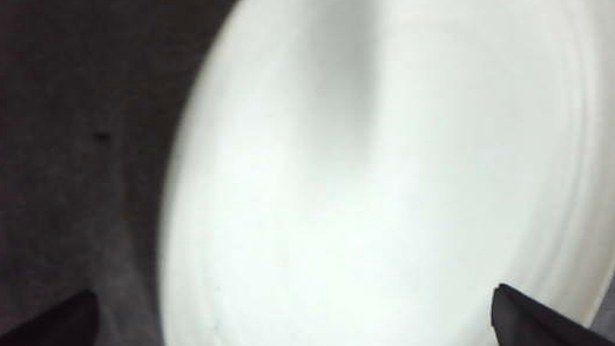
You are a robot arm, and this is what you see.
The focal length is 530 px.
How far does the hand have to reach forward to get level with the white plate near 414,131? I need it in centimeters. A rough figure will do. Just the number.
7

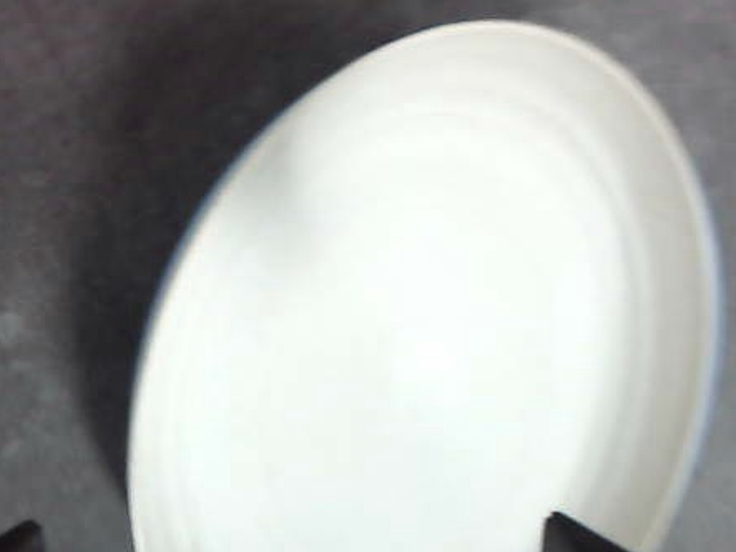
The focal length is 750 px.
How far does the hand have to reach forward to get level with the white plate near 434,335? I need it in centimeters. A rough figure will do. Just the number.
11

